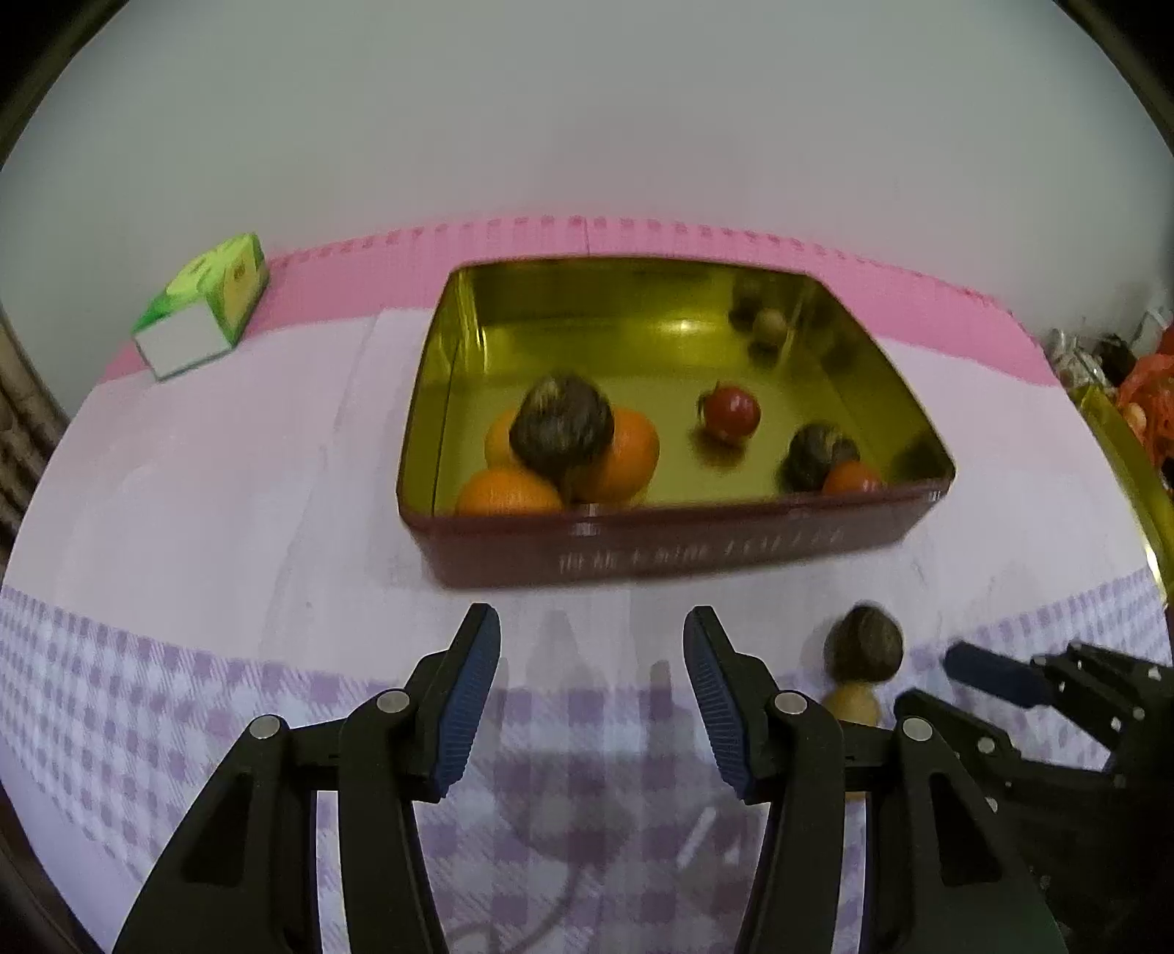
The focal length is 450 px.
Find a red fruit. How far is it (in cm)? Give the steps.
Location: (731, 412)
Edge pixels: (708, 393), (750, 435)
Apparent span = sqrt((750 - 708)**2 + (435 - 393)**2) = 59 px
Actual span ~ 2.9 cm
Depth = focal length * actual span / apparent span = 450 * 2.9 / 59 = 22.1 cm
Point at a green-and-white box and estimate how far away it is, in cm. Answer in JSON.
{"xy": [234, 276], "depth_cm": 26.3}
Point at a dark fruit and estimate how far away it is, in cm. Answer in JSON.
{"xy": [866, 643], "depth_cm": 14.1}
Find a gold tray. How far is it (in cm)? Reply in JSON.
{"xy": [646, 329], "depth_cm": 27.7}
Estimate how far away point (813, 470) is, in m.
0.195
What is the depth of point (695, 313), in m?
0.277
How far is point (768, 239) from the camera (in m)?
0.382
